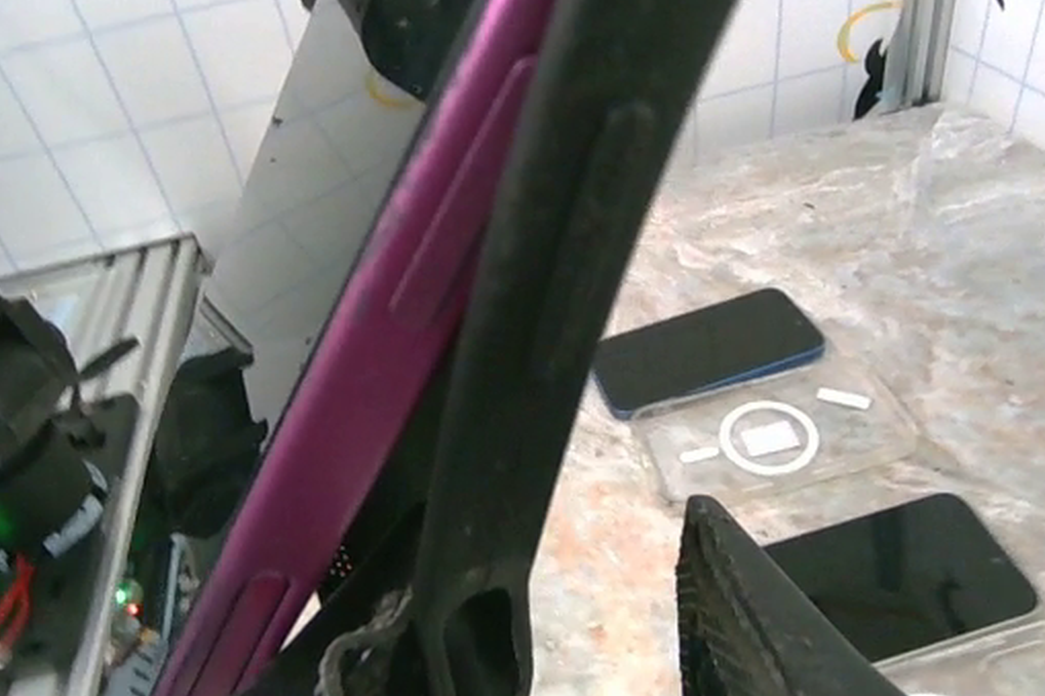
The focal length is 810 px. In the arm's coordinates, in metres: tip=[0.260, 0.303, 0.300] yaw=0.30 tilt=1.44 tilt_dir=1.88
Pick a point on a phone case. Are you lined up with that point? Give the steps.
Phone case: at (682, 465)
Where the gripper would land, going straight down: below the picture
Error right in the picture ≈ 0.037 m
Error up in the picture ≈ 0.255 m
Picture right, in the arm's axes = (cos(yaw), sin(yaw)) = (cos(0.30), sin(0.30)) = (0.955, 0.296)
Picture up, in the arm's axes = (-sin(yaw), cos(yaw)) = (-0.296, 0.955)
Move = error right × picture right + error up × picture up = 0.037 × (0.955, 0.296) + 0.255 × (-0.296, 0.955) = (-0.040, 0.254) m
Goal = tip + move = (0.260, 0.303) + (-0.040, 0.254) = (0.220, 0.557) m
Length of the move = √((-0.040)² + 0.254²) = 0.257 m
Lined up (within 0.02 m)? 0.257 ≥ 0.02, so no
